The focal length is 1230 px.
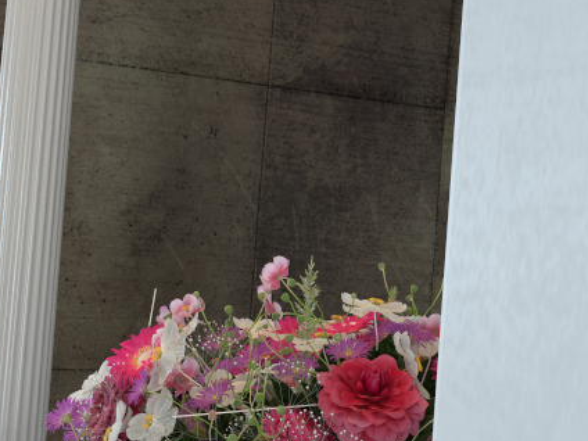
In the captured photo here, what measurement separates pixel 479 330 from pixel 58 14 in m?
2.47

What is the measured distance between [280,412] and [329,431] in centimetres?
13

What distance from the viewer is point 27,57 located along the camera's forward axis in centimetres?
267

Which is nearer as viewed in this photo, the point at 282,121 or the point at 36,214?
the point at 36,214

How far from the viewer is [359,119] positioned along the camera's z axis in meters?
4.46

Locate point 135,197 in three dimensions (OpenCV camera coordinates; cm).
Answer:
(-53, -8, 409)

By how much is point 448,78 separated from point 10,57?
2289 mm

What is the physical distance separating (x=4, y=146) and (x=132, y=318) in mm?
1498

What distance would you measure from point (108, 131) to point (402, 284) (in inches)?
49.4

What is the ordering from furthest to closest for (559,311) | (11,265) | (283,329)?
(11,265)
(283,329)
(559,311)

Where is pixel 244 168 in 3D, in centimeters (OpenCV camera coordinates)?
(-17, -18, 426)

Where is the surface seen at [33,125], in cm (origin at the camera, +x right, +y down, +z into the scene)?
(-57, -21, 267)

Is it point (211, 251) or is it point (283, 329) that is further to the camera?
point (211, 251)

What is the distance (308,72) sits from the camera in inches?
172

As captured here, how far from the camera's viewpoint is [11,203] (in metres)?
2.67

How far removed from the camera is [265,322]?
1230mm

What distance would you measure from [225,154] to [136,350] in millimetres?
3041

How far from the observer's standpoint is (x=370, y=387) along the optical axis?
3.51 ft

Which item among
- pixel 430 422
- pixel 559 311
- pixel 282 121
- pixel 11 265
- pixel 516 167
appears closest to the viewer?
pixel 559 311

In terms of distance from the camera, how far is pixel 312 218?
4.39 metres

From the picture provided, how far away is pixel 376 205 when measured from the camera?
4.50 metres

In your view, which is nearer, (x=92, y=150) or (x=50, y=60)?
(x=50, y=60)

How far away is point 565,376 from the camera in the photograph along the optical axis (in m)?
0.30
